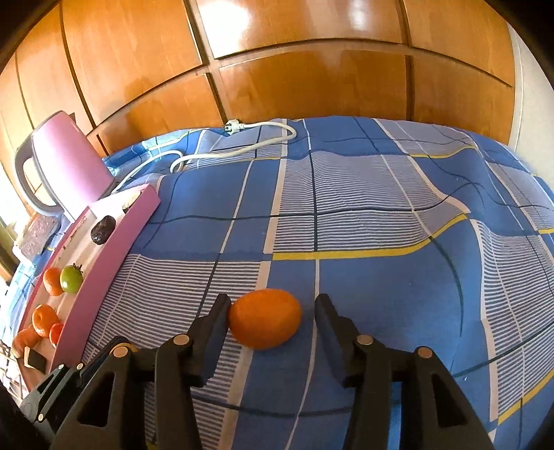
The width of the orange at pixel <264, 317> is 0.039 m.
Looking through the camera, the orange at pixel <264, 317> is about 0.102 m away.
